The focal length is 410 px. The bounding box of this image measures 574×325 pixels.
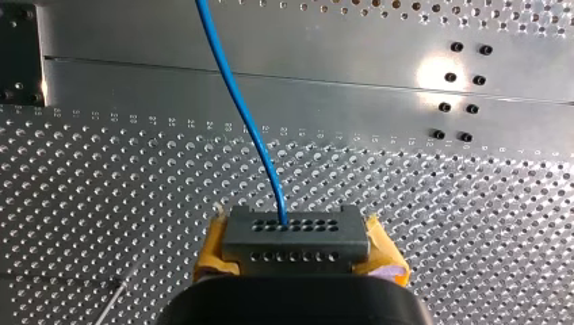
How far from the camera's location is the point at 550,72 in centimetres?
42.2

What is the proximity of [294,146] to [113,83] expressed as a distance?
0.199 m

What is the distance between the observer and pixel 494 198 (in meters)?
0.465

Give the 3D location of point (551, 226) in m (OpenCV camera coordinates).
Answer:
(0.307, 0.062, 0.478)

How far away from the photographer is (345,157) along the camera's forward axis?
448 millimetres

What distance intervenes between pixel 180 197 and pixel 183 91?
4.65 inches

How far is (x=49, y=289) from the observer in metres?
0.497

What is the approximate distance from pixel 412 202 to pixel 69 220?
1.284 ft

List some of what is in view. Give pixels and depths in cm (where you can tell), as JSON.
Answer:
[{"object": "perforated metal tabletop", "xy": [102, 203], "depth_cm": 46.2}, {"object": "blue cable", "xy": [251, 127]}, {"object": "dark grey rectangular connector", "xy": [295, 237]}]

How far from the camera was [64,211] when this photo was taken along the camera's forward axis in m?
0.465

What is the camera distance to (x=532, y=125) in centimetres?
43.9

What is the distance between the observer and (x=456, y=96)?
429mm

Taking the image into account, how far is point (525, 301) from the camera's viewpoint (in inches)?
19.98

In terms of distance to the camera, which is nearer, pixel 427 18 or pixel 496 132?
pixel 427 18

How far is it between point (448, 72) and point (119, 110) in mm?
344

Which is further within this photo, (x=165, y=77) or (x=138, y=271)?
(x=138, y=271)

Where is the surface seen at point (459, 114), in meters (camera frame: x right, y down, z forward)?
(0.181, -0.063, 0.434)

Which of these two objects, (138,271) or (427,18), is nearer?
(427,18)
